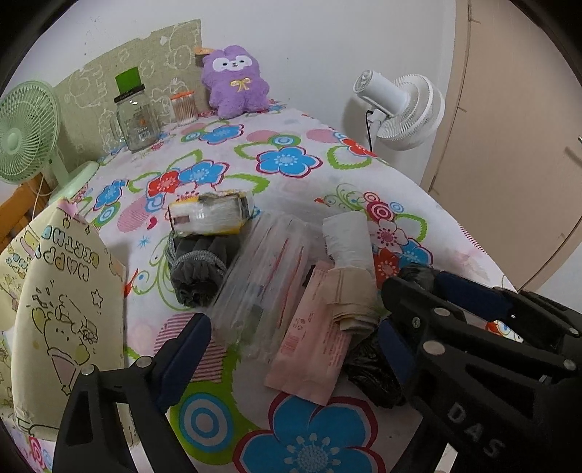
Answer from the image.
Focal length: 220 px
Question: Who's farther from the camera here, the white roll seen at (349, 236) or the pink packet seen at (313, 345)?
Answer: white roll

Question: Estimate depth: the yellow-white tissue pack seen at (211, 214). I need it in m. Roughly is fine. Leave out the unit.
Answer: 0.13

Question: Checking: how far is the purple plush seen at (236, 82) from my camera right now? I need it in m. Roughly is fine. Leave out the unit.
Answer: 0.36

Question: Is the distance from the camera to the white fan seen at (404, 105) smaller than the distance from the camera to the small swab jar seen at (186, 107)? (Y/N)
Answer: N

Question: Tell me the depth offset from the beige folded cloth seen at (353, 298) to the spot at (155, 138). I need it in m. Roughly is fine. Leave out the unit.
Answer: 0.24

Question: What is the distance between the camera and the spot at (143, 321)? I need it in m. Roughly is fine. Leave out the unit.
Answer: 0.14

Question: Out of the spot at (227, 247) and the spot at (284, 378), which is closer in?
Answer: spot at (284, 378)

